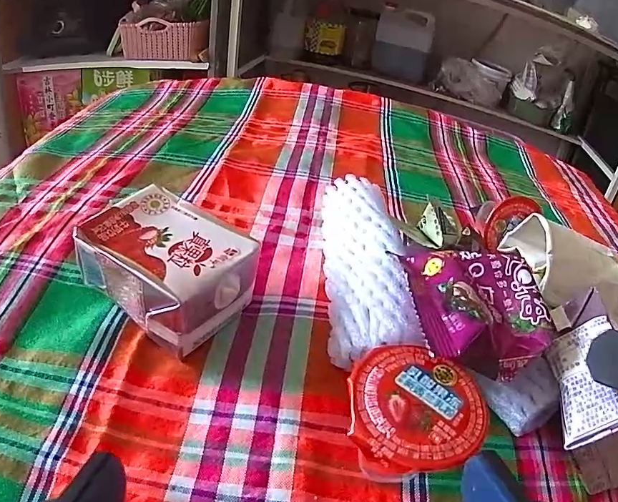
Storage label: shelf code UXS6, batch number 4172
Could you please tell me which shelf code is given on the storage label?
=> The shelf code is UXS6.
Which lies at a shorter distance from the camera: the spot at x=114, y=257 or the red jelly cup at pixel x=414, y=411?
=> the red jelly cup at pixel x=414, y=411
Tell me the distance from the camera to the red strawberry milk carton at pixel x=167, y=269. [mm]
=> around 166 millimetres
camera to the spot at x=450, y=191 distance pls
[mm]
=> around 344 millimetres
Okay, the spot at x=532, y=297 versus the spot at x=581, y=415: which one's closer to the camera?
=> the spot at x=581, y=415
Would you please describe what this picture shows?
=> A red-and-white carton, a red-lidded cup, purple snack packets and white foam netting lie on a colourful plaid cloth, with cluttered shelves behind.
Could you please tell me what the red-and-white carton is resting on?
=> A plaid tablecloth
